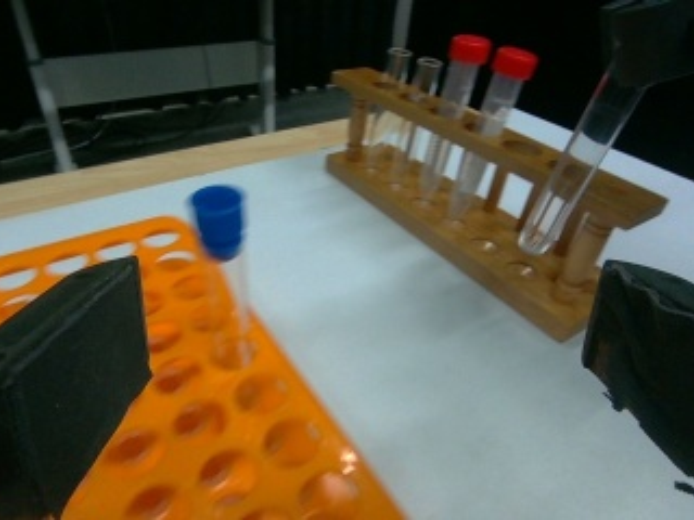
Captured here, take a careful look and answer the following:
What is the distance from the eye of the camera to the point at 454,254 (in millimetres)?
319

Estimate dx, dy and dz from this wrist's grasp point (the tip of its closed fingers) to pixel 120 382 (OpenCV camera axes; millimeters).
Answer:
(-42, 13, -36)

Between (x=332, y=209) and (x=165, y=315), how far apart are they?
0.20 meters

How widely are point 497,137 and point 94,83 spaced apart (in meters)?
1.58

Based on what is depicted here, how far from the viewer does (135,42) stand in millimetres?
1724

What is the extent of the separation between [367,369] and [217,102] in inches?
86.93

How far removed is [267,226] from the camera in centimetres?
34.0

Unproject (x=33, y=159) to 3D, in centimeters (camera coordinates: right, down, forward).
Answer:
(-115.6, -37.3, 166.7)

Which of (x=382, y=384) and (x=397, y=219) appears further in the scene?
(x=397, y=219)

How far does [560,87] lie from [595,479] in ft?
3.46

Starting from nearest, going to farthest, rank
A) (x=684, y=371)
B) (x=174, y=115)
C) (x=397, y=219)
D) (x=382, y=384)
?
(x=684, y=371)
(x=382, y=384)
(x=397, y=219)
(x=174, y=115)

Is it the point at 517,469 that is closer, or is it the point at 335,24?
the point at 517,469

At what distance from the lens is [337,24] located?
92.31 inches

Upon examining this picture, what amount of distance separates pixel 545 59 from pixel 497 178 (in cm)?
92.8

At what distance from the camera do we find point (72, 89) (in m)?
1.45

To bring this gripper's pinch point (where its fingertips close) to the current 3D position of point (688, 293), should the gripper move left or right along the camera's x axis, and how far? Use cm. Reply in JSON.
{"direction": "right", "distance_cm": 4.9}

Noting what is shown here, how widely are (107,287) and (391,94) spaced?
11.53 inches

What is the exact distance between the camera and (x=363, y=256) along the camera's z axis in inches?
12.62

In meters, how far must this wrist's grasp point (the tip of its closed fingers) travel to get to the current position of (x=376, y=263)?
0.20

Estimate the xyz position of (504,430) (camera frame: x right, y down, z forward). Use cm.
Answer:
(7.3, 8.0, 22.3)

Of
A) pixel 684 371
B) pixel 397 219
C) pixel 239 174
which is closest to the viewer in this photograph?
pixel 684 371

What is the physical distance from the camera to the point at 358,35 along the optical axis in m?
2.46

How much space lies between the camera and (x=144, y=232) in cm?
24.0

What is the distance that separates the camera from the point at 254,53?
173.3 cm

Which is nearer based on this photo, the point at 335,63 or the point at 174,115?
the point at 174,115

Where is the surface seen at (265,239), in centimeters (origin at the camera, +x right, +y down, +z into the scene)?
(-5.7, -1.4, 32.7)

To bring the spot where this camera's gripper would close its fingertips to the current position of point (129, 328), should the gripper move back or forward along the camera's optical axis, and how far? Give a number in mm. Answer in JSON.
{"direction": "back", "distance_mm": 33}
